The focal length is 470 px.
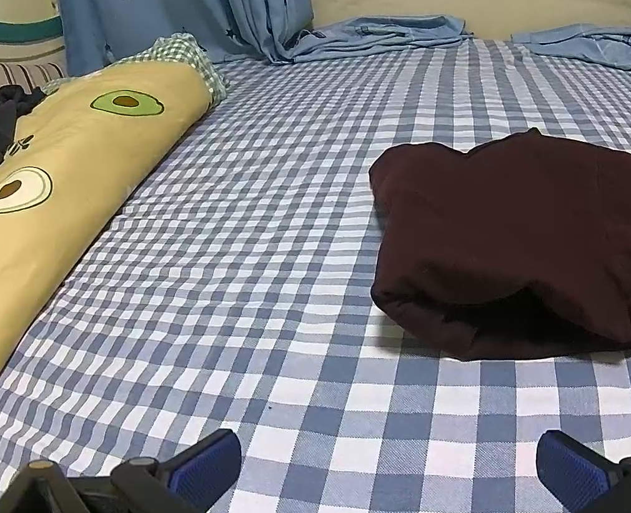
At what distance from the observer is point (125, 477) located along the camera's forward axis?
8.3 cm

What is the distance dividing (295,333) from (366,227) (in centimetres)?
17.3

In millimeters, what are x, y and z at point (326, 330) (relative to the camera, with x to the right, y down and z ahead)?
(9, 64, 403)

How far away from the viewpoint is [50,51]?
135.3 centimetres

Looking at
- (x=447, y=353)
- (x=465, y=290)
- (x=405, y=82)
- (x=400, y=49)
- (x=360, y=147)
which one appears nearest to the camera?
(x=465, y=290)

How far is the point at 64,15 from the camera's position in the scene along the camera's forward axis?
4.452 ft

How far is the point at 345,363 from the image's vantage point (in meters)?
0.368

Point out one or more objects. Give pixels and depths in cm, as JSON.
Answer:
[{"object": "long yellow avocado-print pillow", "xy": [10, 239], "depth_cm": 50.9}, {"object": "dark maroon garment", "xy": [541, 239], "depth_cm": 33.8}, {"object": "blue-and-white checked bed", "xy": [272, 289], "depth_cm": 46.3}]

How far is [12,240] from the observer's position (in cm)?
51.0

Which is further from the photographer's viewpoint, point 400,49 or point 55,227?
point 400,49

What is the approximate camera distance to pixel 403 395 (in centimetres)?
33.1

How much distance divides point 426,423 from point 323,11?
1.394 m

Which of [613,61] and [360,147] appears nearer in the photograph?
[360,147]

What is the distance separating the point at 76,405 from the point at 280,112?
691 mm

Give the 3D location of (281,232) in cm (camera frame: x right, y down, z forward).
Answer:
(-4.0, -2.8, 54.9)

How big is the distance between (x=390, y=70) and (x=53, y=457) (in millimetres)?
1047

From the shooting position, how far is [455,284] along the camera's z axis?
1.023 ft

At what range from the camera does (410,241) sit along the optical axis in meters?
0.344
